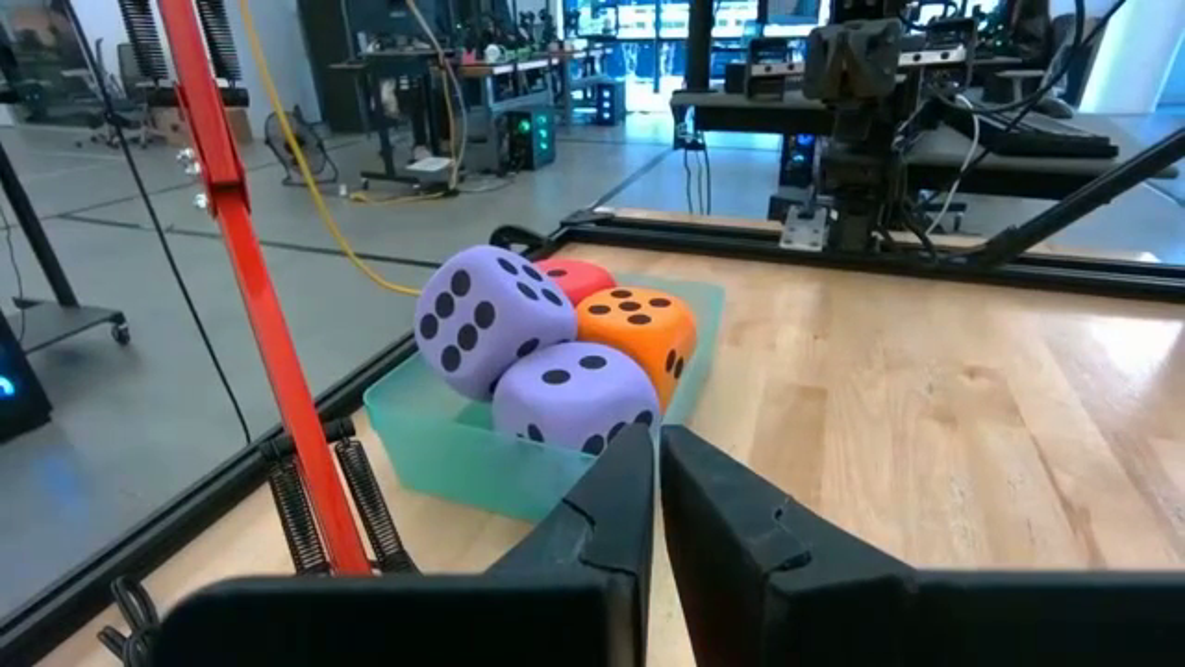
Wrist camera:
[request] What does the purple die located at [495, 312] measure across (mm)? A rough figure will do. Digits only.
[reply] 95
[request] Tell me how far into the scene the purple die located at [495, 312] sits, measured from the camera. I need it in mm. A rough figure will do. Digits only.
[reply] 379
[request] Find the depth of the orange die located at [632, 317]. I need it in mm. A rough figure will do. Digits only.
[reply] 434
